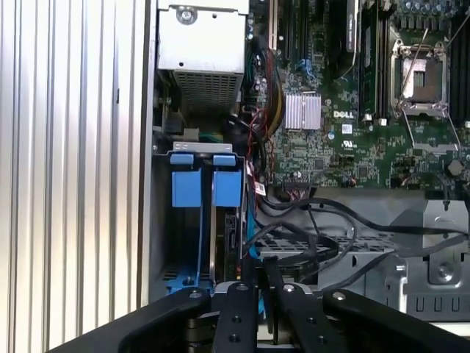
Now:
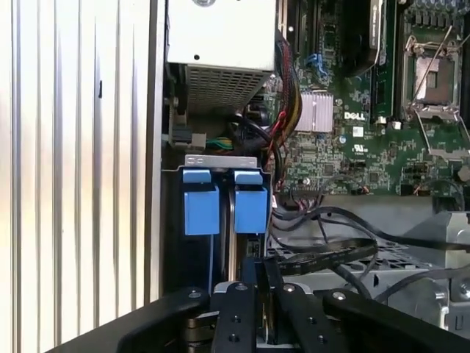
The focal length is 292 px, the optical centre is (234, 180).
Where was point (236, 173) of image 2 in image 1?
[214, 156]
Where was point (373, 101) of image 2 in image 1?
[361, 100]
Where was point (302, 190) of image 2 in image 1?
[294, 183]
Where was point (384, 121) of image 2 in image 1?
[370, 118]
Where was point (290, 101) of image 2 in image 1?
[274, 100]
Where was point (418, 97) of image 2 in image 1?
[405, 96]
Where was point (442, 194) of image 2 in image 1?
[433, 188]
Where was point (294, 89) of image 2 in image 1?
[277, 89]
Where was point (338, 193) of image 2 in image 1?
[328, 186]
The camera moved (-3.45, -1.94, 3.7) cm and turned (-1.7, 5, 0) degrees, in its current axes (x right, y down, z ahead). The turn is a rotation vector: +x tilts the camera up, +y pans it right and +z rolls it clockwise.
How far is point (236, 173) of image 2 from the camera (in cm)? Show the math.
Same point in image 1: (214, 156)
Lens distortion: small
With the camera's turn undone = (214, 156) rotated by (1.7, -5, 0) degrees = (188, 147)
Parallax in x = 188 - 236 = -48 px
Pixels from centre = 188 - 234 = -46 px
Depth = (focal length * move right - pixels from centre * move ahead) / parallax = (292 * (-3.45) - (-46) * 3.7) / (-48) = (-1007.4 - (-170.2)) / (-48) = -837.2 / (-48) = 17.4 cm
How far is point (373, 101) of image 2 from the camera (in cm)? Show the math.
Same point in image 1: (361, 100)
Lens distortion: small
With the camera's turn undone = (361, 100) rotated by (1.7, -5, 0) degrees = (333, 93)
Parallax in x = 333 - 373 = -40 px
Pixels from centre = 333 - 234 = 99 px
Depth = (focal length * move right - pixels from centre * move ahead) / parallax = (292 * (-3.45) - 99 * 3.7) / (-40) = (-1007.4 - 366.3) / (-40) = -1373.7 / (-40) = 34.3 cm
